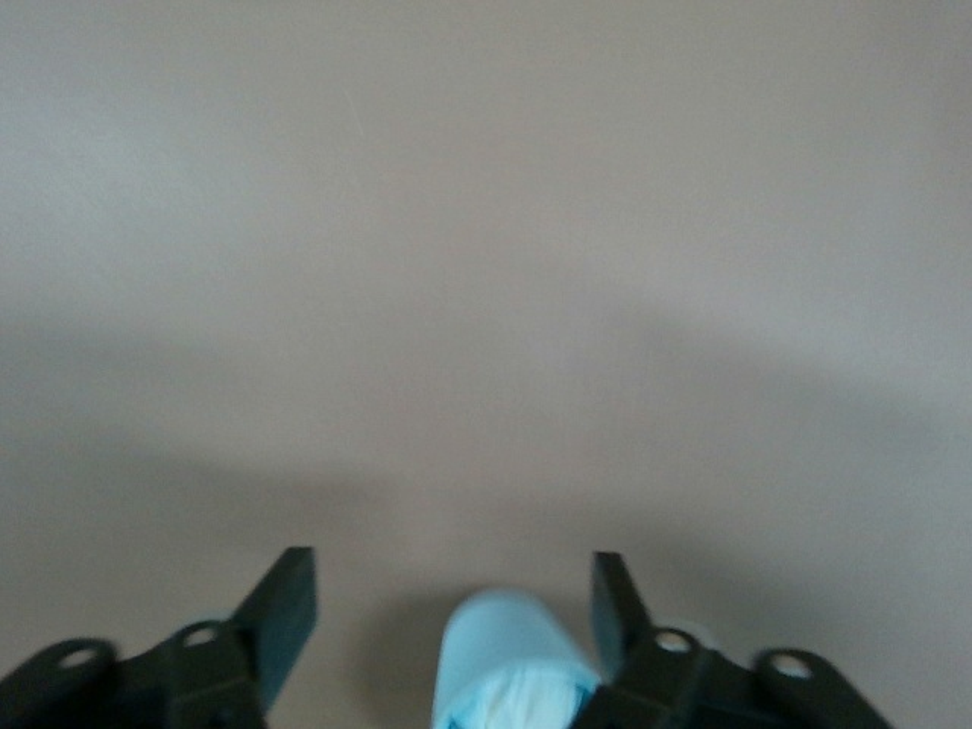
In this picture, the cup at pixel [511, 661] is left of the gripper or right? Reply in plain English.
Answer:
To reach the cup at pixel [511, 661], the hand has to go right.
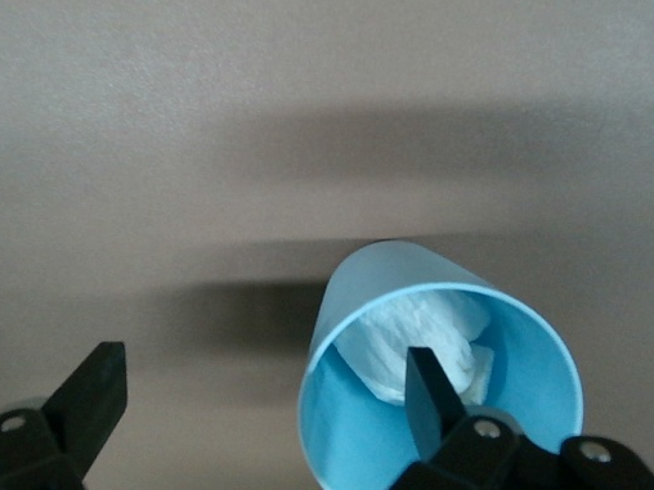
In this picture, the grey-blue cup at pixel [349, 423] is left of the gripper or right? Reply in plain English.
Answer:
To reach the grey-blue cup at pixel [349, 423], the hand has to go right.
